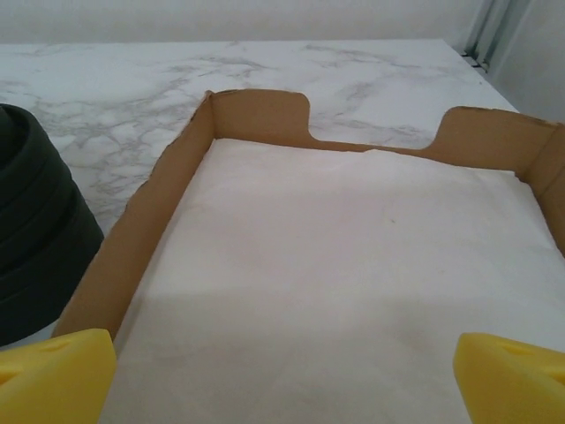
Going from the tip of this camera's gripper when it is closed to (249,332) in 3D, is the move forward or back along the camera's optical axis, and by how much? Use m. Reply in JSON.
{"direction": "forward", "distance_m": 0.045}

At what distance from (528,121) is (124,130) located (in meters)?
0.277

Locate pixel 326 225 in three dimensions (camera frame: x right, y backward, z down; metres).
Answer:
(0.023, -0.179, 0.006)

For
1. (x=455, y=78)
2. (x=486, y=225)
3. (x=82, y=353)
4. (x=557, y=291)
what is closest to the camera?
(x=82, y=353)

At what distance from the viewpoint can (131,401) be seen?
0.390 ft

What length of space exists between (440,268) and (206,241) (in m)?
0.112

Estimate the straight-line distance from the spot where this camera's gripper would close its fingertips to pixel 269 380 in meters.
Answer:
0.042

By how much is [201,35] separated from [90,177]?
25.8cm

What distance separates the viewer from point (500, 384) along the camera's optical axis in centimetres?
7.5

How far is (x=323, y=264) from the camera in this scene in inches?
6.39

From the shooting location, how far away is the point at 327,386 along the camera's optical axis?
126 mm

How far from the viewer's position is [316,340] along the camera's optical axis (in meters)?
0.137

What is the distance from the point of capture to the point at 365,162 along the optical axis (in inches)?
8.40

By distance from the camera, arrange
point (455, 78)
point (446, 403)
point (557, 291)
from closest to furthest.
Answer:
point (446, 403) → point (557, 291) → point (455, 78)

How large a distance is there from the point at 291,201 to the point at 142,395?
0.368 feet

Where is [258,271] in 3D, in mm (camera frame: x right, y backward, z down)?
(-11, -158, 26)

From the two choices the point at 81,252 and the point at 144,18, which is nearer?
the point at 81,252

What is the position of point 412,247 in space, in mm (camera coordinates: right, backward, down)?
(64, -170, 16)

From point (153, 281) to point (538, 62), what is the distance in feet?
1.455

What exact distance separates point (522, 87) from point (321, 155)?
31.8 cm

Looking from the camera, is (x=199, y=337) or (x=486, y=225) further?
(x=486, y=225)

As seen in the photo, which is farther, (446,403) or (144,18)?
(144,18)

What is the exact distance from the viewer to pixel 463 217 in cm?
18.6

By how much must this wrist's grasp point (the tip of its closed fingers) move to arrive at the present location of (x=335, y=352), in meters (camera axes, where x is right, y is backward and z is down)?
(0.020, -0.042, 0.017)

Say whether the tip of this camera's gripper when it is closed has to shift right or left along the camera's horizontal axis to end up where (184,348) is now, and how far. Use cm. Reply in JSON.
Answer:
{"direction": "left", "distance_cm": 3.8}

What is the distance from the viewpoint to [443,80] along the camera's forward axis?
0.346 m

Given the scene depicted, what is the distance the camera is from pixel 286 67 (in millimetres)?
355
